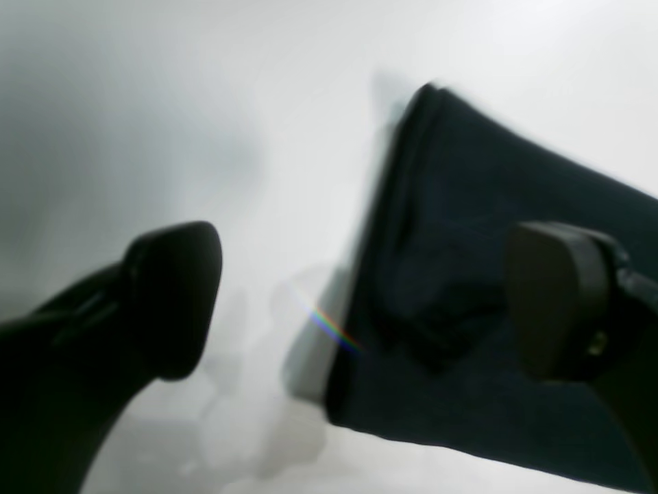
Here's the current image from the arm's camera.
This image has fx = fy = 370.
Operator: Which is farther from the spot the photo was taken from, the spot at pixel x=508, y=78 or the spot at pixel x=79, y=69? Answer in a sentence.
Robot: The spot at pixel x=508, y=78 lies farther out.
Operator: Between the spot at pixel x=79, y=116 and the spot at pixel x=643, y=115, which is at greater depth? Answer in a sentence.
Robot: I'd go with the spot at pixel x=643, y=115.
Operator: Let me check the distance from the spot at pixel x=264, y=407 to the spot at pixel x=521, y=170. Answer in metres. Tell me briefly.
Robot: About 0.180 m, straight-line.
